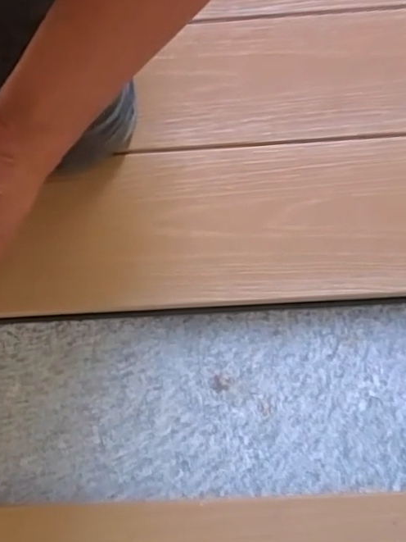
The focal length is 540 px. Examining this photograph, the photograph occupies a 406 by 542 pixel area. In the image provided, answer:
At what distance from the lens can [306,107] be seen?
524mm

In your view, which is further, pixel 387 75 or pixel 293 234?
pixel 387 75

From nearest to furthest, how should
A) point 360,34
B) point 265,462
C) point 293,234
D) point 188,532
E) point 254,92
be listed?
point 188,532, point 265,462, point 293,234, point 254,92, point 360,34

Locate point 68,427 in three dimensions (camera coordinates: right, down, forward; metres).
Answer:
(-0.104, 0.122, 0.398)

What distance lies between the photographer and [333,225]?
1.574 ft

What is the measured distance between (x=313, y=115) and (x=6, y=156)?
294 mm

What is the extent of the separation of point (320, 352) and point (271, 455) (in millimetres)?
93

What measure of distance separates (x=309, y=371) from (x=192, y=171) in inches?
7.67

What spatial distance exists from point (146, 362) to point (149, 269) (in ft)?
0.256

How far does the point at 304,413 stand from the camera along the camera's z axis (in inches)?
16.94

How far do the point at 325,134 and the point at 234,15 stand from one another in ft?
0.557

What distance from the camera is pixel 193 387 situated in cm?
42.6

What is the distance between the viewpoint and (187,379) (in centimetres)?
42.8

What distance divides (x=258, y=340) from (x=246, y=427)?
7.1 cm

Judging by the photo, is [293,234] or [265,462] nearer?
[265,462]

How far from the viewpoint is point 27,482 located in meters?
0.377

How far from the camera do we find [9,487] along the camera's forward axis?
373 millimetres

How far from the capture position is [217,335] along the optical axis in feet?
1.475

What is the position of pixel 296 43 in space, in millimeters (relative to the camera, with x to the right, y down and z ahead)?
(83, -214, 561)

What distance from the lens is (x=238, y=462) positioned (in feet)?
1.335

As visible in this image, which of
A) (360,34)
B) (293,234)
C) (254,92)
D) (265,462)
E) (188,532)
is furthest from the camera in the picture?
(360,34)

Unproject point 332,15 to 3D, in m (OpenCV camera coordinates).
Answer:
(0.120, -0.248, 0.586)

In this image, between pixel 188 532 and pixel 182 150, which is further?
pixel 182 150
